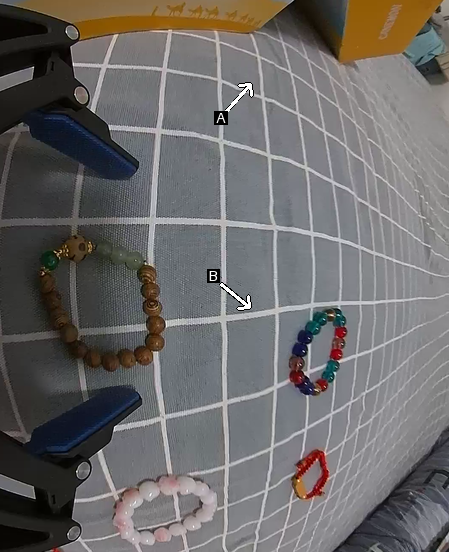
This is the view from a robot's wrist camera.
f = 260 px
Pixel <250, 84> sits 149 millimeters from the camera.
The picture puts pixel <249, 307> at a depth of 143 millimeters.
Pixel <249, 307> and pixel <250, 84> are 153 millimeters apart.
